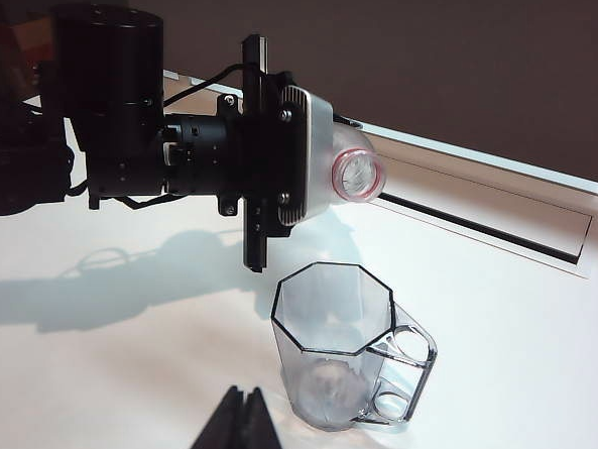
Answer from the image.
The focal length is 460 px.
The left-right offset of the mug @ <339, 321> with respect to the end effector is 4 centimetres right.
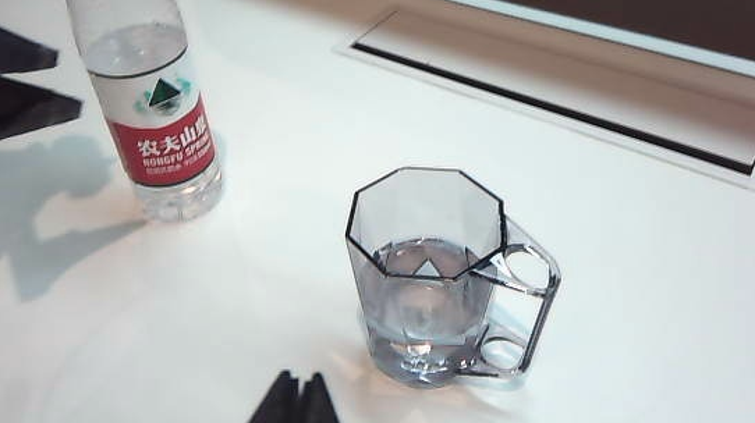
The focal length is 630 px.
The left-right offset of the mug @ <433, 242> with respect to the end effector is 5 centimetres right.
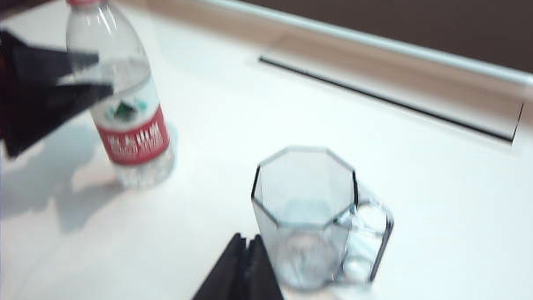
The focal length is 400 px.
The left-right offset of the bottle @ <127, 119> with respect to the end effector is 14 centimetres left.
